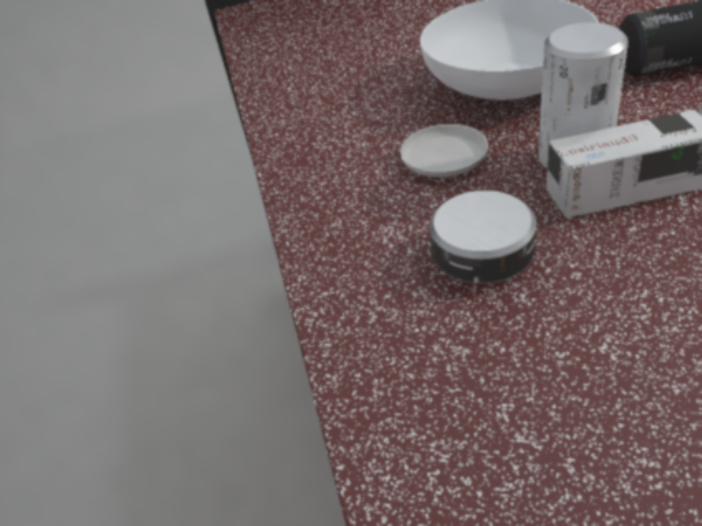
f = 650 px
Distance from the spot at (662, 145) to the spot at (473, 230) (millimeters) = 173
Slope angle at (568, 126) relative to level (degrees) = 90
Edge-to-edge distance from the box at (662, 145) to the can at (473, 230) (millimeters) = 39
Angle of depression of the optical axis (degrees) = 41
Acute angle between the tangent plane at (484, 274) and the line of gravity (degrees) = 0
